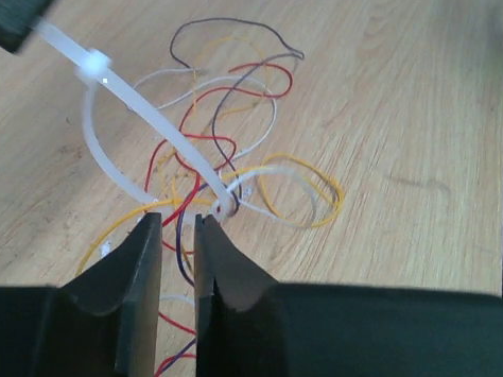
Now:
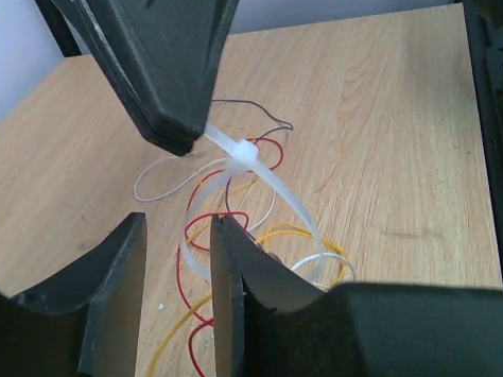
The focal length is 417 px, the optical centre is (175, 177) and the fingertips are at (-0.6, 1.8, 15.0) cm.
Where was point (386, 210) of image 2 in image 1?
[394, 155]
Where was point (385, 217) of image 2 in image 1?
[391, 161]
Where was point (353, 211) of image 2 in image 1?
[359, 151]
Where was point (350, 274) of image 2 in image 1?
[345, 214]
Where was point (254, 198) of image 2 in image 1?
[254, 123]
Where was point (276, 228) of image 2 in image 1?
[273, 158]
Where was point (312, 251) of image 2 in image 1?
[309, 185]
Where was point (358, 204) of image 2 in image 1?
[364, 145]
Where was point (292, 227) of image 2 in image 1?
[290, 160]
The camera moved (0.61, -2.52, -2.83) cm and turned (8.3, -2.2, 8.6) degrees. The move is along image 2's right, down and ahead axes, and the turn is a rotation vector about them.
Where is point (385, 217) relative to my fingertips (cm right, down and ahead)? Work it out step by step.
Match in image 1: (391, 161)
Lens distortion: small
Corrected for the turn = (391, 161) rotated by (-8.3, 2.2, -8.6) degrees = (411, 188)
Parallax in y = 188 − 217 = -29 px
Pixels from centre = 188 − 177 = 11 px
Depth = (focal length × move down − pixels from centre × move ahead) / parallax = (417 × (-2.52) − 11 × (-2.83)) / (-29) = (-1050.84 − (-31.13)) / (-29) = -1019.71 / (-29) = 35.2 cm
Right of the camera ≈ 17.9 cm
Down from the camera ≈ 3.4 cm
From the fingertips = (right, down, depth) − fingertips = (17.9, 3.4, 35.2) − (-0.6, 1.8, 15.0) = (18.5, 1.6, 20.2) cm
Is that point where the fingertips would close? no
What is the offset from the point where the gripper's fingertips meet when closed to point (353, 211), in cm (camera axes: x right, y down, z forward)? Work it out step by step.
Match in image 1: (359, 151)
Lens distortion: small
Corrected for the turn = (359, 151) rotated by (-8.3, 2.2, -8.6) degrees = (376, 182)
Parallax in y = 182 − 211 = -29 px
Pixels from centre = 182 − 177 = 5 px
Depth = (focal length × move down − pixels from centre × move ahead) / parallax = (417 × (-2.52) − 5 × (-2.83)) / (-29) = (-1050.84 − (-14.15)) / (-29) = -1036.69 / (-29) = 35.7 cm
Right of the camera ≈ 15.4 cm
Down from the camera ≈ 3.0 cm
From the fingertips = (right, down, depth) − fingertips = (15.4, 3.0, 35.7) − (-0.6, 1.8, 15.0) = (16.0, 1.2, 20.7) cm
Is that point where the fingertips would close? no
